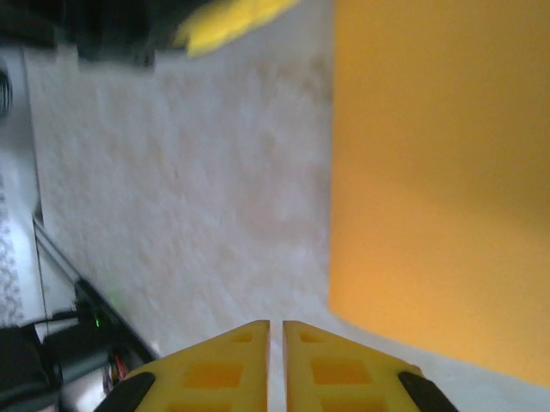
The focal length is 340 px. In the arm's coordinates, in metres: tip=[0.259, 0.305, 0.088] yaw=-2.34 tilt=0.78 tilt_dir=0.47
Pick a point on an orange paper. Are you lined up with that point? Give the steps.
Orange paper: pixel (440, 266)
Spot straight below the gripper: (399, 259)
Error right in the image ≈ 0.017 m
Error up in the image ≈ 0.001 m
Image right, in the arm's axes = (cos(yaw), sin(yaw)) = (cos(-2.34), sin(-2.34)) = (-0.696, -0.718)
Image up, in the arm's axes = (-sin(yaw), cos(yaw)) = (0.718, -0.696)
Move = error right · image right + error up · image up = 0.017 · (-0.696, -0.718) + 0.001 · (0.718, -0.696) = (-0.011, -0.013) m
Target = tip + move = (0.259, 0.305) + (-0.011, -0.013) = (0.248, 0.292) m
Length of the move = √((-0.011)² + (-0.013)²) = 0.017 m
Lined up (within 0.02 m)? 0.017 < 0.02, so yes
